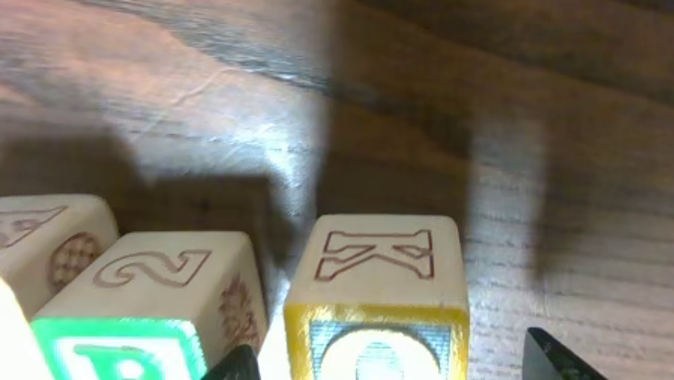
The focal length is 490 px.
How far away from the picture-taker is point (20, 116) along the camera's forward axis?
10.5 centimetres

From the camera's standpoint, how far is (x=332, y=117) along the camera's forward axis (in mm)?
94

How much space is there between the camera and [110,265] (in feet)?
0.324

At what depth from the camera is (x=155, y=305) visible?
0.279ft

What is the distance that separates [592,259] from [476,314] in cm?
2.8

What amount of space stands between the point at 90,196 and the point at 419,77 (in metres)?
0.075

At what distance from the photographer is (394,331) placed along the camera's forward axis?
0.075 m

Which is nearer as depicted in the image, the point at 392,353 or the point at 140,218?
the point at 392,353

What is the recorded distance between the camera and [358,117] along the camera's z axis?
94 mm

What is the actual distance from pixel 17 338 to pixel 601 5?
11.5 centimetres

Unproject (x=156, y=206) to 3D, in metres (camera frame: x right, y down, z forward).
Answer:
(-0.039, 0.004, 0.109)

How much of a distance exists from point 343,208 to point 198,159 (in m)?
0.031

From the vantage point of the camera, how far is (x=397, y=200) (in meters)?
0.099

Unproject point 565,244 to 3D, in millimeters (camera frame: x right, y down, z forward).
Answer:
(47, 11, 97)

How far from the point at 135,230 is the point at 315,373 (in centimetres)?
5.6

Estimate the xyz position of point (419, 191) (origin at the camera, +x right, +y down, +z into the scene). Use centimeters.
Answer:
(1.7, 0.0, 9.8)

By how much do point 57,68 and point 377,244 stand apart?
0.233 feet

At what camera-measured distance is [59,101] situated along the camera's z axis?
0.102m

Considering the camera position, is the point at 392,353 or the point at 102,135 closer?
the point at 392,353

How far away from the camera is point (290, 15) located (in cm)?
8.8
